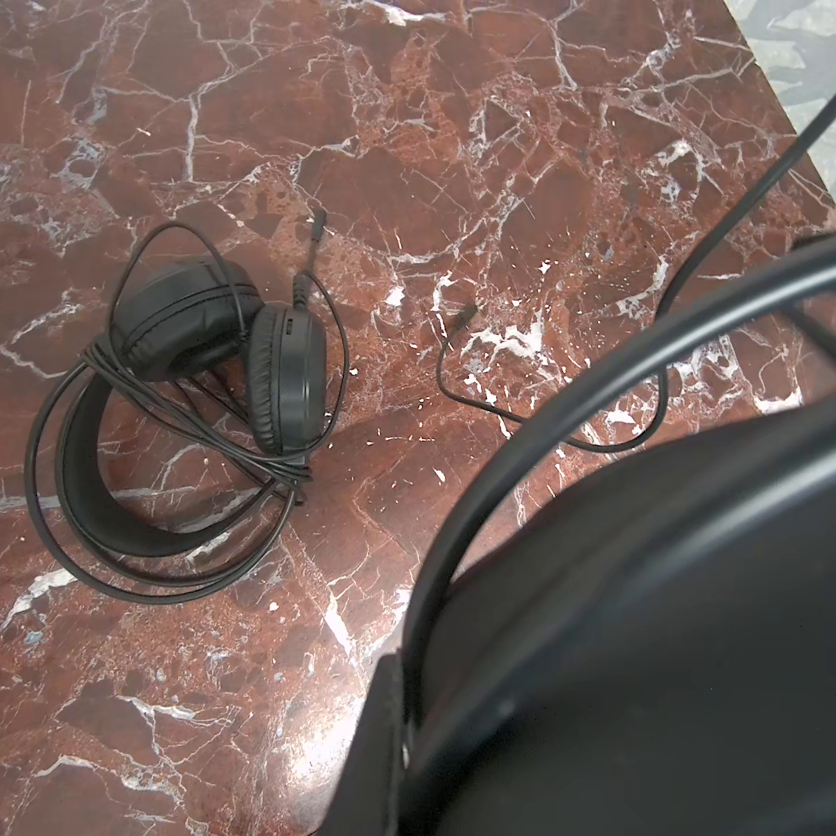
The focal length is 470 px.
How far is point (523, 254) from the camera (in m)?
0.472
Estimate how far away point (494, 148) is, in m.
0.488
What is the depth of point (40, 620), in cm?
33.6
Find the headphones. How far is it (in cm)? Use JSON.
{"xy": [198, 318], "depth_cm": 30.2}
